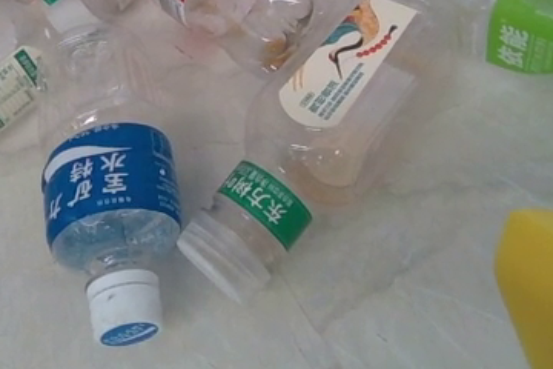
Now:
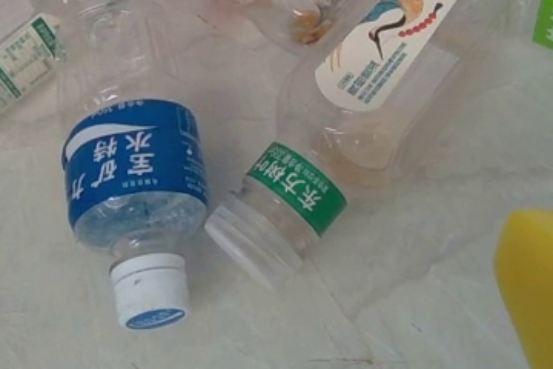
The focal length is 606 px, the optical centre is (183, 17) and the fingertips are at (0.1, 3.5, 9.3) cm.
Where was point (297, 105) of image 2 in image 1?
[263, 124]
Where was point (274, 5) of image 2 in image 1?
[244, 34]
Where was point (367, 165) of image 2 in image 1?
[333, 182]
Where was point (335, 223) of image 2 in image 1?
[303, 238]
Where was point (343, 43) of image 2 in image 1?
[305, 65]
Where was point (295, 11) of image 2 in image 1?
[263, 38]
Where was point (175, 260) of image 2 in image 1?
[149, 276]
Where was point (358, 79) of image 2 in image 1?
[319, 97]
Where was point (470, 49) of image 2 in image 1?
[425, 69]
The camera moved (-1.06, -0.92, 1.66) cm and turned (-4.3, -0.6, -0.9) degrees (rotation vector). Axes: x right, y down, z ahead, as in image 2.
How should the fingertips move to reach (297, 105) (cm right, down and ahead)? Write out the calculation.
Same point in image 1: (263, 124)
Lens distortion: small
With the camera's turn undone = (263, 124) rotated by (4.3, 0.6, 0.9) degrees = (267, 79)
Disparity in x = 267 - 297 = -30 px
Pixels from centre = 267 - 183 = 84 px
Depth = (focal length * move right - pixels from centre * move ahead) / disparity = (606 * (-1.06) - 84 * 1.66) / (-30) = (-642.36 - 139.44) / (-30) = -781.8 / (-30) = 26.1 cm
Right of the camera = (x - centre x) * depth / focal length = (297 - 183) * 26.1 / 606 = 4.9 cm
Down from the camera = (y - centre y) * depth / focal length = (105 - 17) * 26.1 / 606 = 3.8 cm
Offset = (right, down, depth) - fingertips = (4.9, 3.8, 26.1) - (0.1, 3.5, 9.3) = (4.8, 0.3, 16.8) cm
Between the fingers? no
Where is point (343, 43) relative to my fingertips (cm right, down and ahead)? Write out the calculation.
Same point in image 1: (305, 65)
Lens distortion: small
With the camera's turn undone = (305, 65) rotated by (4.3, 0.6, 0.9) degrees = (311, 21)
Disparity in x = 311 - 343 = -32 px
Pixels from centre = 311 - 183 = 128 px
Depth = (focal length * move right - pixels from centre * move ahead) / disparity = (606 * (-1.06) - 128 * 1.66) / (-32) = (-642.36 - 212.48) / (-32) = -854.84 / (-32) = 26.7 cm
Right of the camera = (x - centre x) * depth / focal length = (343 - 183) * 26.7 / 606 = 7.0 cm
Down from the camera = (y - centre y) * depth / focal length = (43 - 17) * 26.7 / 606 = 1.1 cm
Offset = (right, down, depth) - fingertips = (7.0, 1.1, 26.7) - (0.1, 3.5, 9.3) = (6.9, -2.4, 17.4) cm
Between the fingers? no
